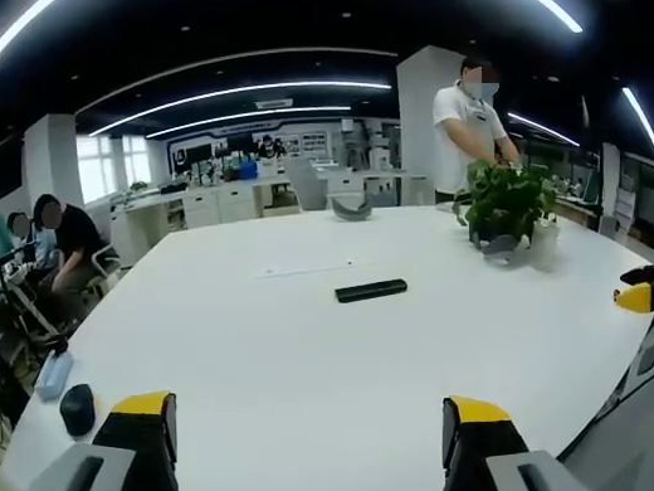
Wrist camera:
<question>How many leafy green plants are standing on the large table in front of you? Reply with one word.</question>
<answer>One</answer>
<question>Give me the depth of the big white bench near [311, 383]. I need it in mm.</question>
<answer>314 mm</answer>
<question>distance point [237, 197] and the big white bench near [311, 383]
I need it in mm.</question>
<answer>2533 mm</answer>
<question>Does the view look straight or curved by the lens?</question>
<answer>Curved, like a wide-angle lens.</answer>
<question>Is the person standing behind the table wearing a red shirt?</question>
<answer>No, the shirt is white.</answer>
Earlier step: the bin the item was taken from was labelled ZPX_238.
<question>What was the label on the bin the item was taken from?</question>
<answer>ZPX_238</answer>
